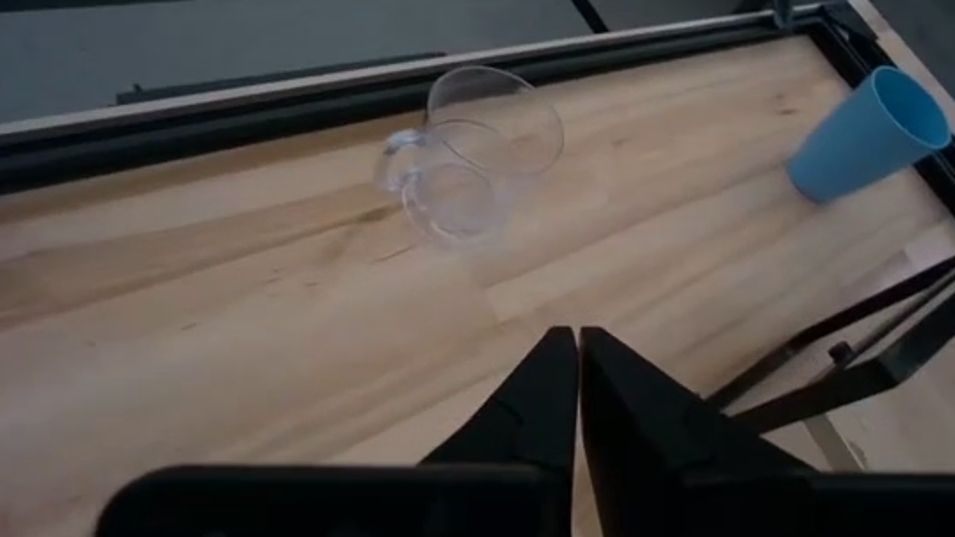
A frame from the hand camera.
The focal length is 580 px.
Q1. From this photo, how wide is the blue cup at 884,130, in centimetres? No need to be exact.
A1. 7

